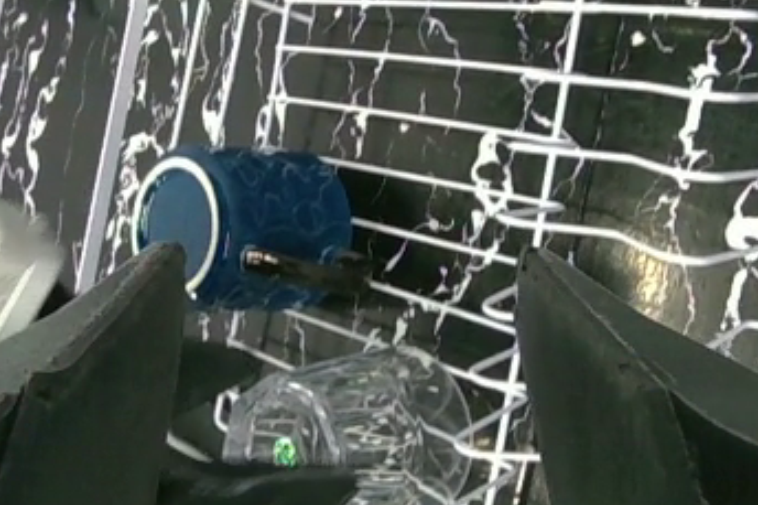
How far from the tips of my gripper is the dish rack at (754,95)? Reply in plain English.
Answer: The dish rack lies roughly 277 mm from the fingertips.
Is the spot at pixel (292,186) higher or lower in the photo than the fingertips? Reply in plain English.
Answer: The spot at pixel (292,186) is higher in the photo.
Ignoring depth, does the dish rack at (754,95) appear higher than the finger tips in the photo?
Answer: Yes.
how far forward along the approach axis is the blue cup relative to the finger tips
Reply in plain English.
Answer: Only counting the approach direction, the blue cup is forward of the fingertip plane by 164 mm.
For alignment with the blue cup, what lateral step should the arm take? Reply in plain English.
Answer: The lateral shift required before the jaws line up with the blue cup is 43 mm left.
